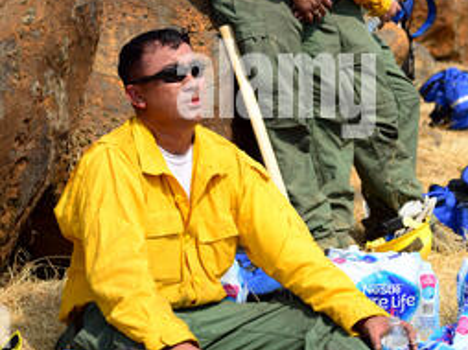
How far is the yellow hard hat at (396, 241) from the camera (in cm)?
569.1
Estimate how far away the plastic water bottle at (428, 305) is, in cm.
443.8
